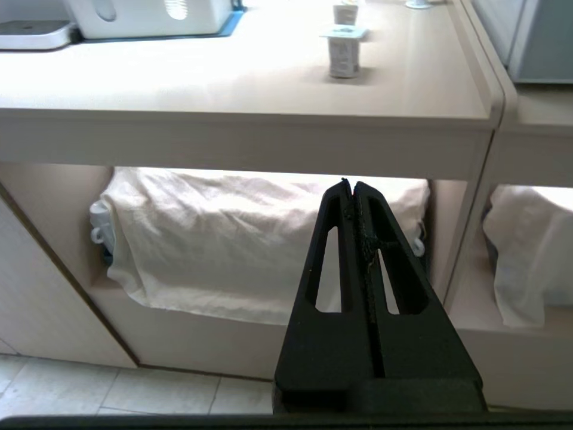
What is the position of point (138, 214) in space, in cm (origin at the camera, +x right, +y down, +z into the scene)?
(-33.2, -0.1, 91.0)

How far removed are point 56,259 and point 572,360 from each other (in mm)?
1139

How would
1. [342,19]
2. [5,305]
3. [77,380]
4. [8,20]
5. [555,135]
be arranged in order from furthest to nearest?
[77,380] > [5,305] > [8,20] > [342,19] > [555,135]

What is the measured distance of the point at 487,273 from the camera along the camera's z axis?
0.866m

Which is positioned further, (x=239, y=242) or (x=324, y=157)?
(x=239, y=242)

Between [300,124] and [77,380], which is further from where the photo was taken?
[77,380]

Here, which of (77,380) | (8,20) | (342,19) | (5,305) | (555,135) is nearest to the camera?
(555,135)

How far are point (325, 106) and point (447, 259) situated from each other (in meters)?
0.350

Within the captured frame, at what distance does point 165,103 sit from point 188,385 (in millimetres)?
920

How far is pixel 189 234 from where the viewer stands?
900 millimetres

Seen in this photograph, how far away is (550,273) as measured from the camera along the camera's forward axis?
732 millimetres

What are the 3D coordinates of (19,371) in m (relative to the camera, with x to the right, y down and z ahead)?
(-0.843, 0.495, 1.297)

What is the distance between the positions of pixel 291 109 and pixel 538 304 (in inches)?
25.92

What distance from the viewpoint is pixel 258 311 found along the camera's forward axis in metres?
0.878

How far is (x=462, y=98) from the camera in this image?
496mm

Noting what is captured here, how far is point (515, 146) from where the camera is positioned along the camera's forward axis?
0.472m

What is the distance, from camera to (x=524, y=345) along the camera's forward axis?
782 mm

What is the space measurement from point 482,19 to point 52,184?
2.936ft

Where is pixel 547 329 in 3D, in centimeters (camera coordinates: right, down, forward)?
(54.3, 24.0, 75.8)

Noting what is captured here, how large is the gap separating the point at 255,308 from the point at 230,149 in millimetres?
436

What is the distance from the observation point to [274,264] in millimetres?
863

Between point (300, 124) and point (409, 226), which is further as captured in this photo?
point (409, 226)

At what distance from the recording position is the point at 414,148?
0.506 meters
